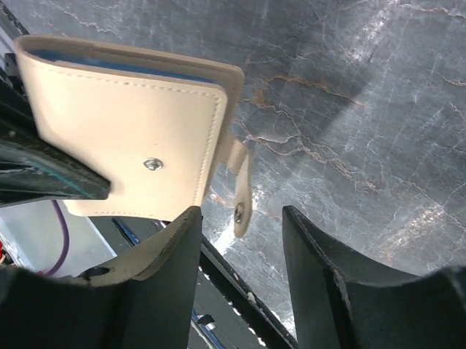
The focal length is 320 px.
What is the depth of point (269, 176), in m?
0.216
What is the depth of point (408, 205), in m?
0.166
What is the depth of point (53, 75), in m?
0.105
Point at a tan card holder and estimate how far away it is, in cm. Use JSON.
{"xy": [133, 105], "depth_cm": 11.6}
